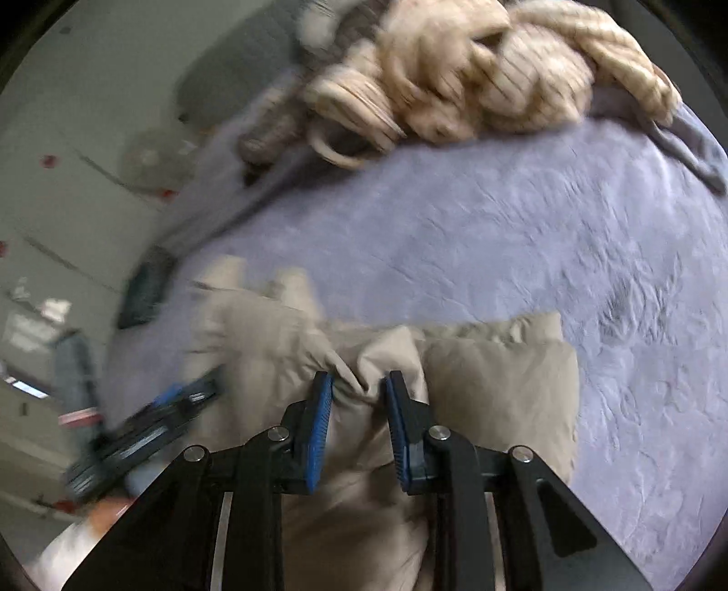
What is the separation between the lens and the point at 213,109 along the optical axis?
103.7 cm

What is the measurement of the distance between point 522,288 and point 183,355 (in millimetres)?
456

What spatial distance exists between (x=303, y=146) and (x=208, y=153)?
0.86 meters

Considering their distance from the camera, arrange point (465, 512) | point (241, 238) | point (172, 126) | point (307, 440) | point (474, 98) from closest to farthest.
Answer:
point (465, 512)
point (307, 440)
point (474, 98)
point (241, 238)
point (172, 126)

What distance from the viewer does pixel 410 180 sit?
307 mm

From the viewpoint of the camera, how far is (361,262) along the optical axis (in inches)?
11.00

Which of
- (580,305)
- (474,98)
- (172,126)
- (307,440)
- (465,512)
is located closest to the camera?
(465,512)

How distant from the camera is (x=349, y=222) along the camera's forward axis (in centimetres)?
31.8

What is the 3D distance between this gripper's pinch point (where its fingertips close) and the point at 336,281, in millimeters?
169

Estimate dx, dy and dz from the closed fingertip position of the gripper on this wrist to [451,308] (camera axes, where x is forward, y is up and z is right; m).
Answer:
(0.079, 0.037, 0.072)

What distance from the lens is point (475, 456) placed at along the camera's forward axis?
0.06 m

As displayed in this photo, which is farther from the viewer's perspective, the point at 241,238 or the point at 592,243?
the point at 241,238

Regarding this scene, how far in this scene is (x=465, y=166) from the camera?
10.73 inches

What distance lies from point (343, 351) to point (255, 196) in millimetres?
382

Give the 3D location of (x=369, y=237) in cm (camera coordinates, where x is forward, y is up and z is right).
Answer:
(29.0, 7.6, 1.2)

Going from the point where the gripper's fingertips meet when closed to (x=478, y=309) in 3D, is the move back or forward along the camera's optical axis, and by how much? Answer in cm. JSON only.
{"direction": "forward", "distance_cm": 6.6}

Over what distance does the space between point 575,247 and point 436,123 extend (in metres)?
0.22

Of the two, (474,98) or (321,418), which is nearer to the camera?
(321,418)

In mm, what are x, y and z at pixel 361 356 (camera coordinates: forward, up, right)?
(120, -21, 2)

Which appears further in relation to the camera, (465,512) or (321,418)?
(321,418)

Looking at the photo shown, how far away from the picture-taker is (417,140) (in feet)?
1.10

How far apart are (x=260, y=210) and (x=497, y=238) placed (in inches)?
15.38

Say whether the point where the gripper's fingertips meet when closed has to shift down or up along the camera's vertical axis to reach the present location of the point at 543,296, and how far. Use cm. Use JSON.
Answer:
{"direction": "up", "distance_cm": 4.6}

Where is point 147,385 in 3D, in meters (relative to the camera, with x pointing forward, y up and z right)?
(0.406, -0.145, -0.398)

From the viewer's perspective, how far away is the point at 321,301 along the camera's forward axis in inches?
11.07

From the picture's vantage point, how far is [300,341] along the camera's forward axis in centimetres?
12.8

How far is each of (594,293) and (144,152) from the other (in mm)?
2151
